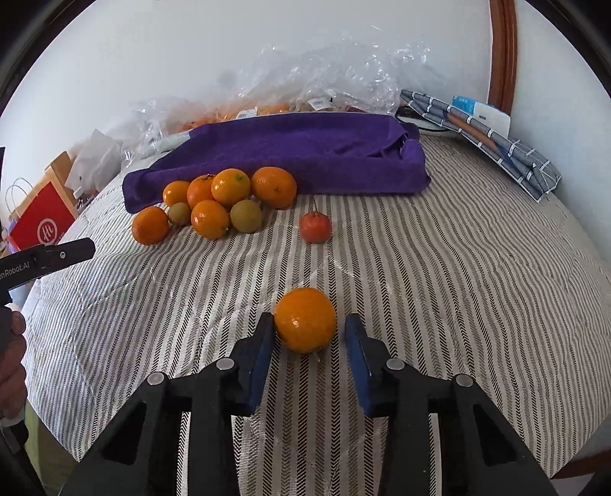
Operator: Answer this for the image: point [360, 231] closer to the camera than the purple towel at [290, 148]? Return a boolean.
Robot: True
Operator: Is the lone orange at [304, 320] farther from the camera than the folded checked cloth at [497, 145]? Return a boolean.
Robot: False
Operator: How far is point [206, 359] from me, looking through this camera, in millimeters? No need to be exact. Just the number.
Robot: 120
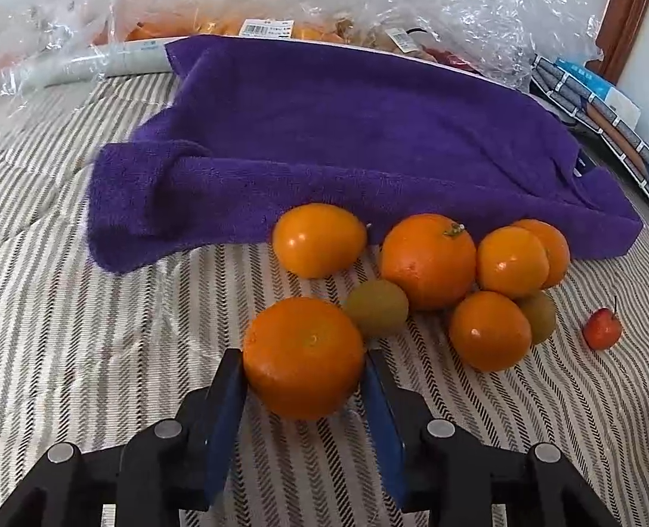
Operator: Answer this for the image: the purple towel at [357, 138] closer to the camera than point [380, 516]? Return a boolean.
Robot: False
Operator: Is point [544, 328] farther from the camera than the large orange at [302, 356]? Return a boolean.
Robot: True
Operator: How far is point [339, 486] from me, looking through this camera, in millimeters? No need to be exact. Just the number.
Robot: 105
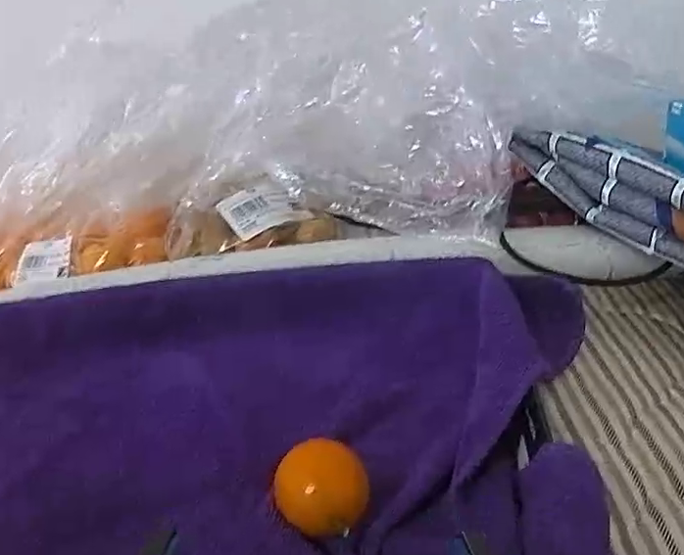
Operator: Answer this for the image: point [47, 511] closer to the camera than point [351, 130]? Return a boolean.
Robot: True
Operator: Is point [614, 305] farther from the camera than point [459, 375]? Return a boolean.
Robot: True
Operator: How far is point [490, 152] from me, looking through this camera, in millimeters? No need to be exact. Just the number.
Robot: 321
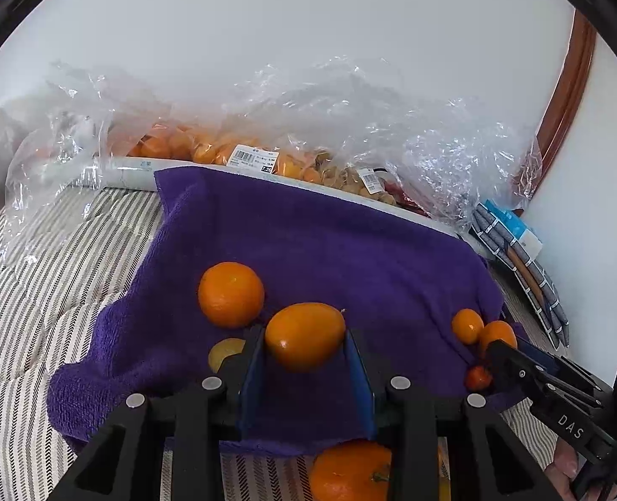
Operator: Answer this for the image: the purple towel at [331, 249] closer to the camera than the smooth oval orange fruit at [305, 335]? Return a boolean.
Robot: False
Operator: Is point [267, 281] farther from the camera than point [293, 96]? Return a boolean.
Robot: False
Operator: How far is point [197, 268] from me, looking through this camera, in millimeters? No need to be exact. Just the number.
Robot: 164
